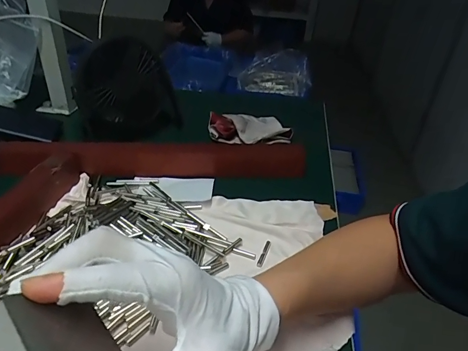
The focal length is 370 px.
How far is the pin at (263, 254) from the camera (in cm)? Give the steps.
Endpoints: (270, 241), (258, 267)
Physical size ≈ 3.0 cm
Apparent size = √((270 − 258)² + (267 − 241)²) = 29 px
Distance from the camera = focal length × physical size / apparent size = 370 × 3.0 / 29 = 38.3 cm
